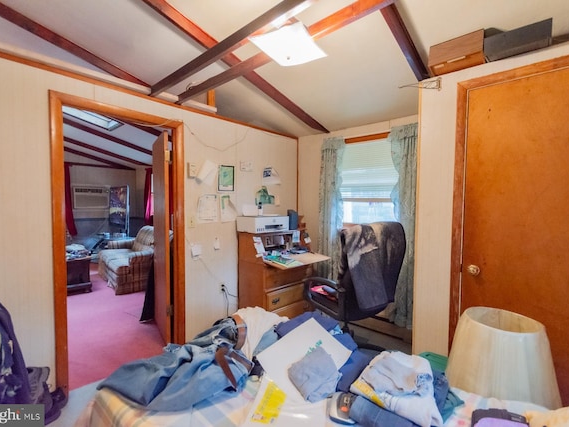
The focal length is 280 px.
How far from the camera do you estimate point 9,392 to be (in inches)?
53.4

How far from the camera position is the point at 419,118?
70.9 inches

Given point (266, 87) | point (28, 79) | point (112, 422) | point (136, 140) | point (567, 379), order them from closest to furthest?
1. point (112, 422)
2. point (567, 379)
3. point (28, 79)
4. point (266, 87)
5. point (136, 140)

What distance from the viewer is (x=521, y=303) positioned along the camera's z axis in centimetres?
145

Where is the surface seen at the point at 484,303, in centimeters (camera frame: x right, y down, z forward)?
(116, 52, 157)

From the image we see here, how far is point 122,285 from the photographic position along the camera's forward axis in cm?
414

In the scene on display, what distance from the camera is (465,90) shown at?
1.60m

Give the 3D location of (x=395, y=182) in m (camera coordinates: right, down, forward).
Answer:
(1.14, -0.32, 2.82)

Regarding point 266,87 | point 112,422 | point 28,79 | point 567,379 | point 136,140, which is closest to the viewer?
point 112,422

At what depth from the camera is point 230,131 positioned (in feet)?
9.44

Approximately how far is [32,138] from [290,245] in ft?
7.54

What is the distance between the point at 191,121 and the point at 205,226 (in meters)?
0.98

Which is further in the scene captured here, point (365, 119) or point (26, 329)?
point (365, 119)

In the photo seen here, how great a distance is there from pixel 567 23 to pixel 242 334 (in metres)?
2.34

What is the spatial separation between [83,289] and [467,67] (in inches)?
202

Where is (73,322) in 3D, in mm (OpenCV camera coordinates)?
(-2323, 1204, 3190)

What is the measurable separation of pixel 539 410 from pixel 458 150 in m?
1.28

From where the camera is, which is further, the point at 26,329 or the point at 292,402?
the point at 26,329

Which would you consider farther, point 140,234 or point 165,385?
point 140,234

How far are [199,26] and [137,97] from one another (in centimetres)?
74

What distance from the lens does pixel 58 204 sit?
1.93 m

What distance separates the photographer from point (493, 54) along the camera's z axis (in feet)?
4.86

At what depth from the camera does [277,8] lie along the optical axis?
4.33 feet
